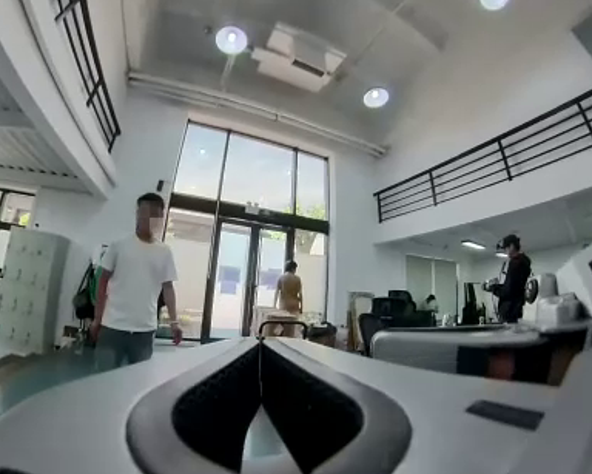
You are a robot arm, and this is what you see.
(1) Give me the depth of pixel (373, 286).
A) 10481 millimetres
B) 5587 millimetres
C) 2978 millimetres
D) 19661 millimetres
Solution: B) 5587 millimetres
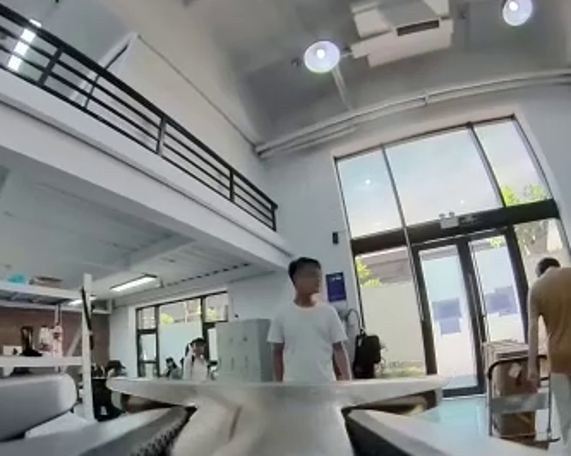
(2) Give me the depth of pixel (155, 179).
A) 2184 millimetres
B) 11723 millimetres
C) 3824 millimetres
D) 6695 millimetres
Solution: A) 2184 millimetres
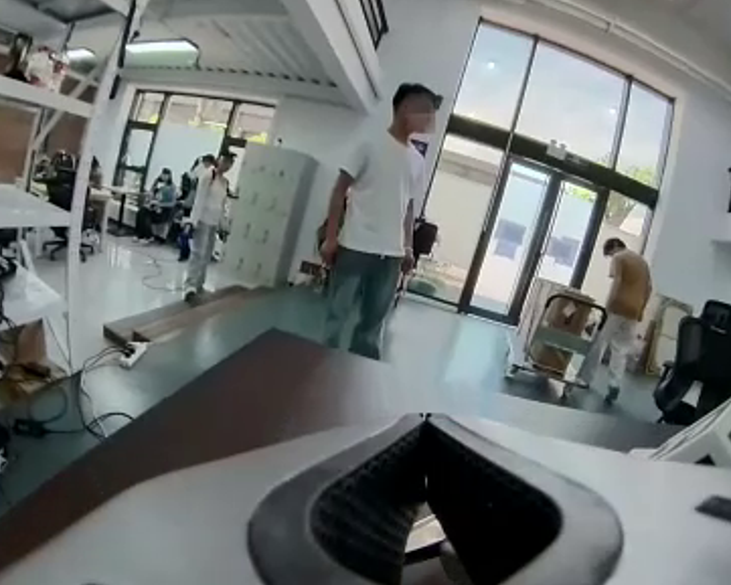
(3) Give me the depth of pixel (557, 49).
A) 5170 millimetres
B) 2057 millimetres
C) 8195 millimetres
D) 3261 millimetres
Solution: D) 3261 millimetres
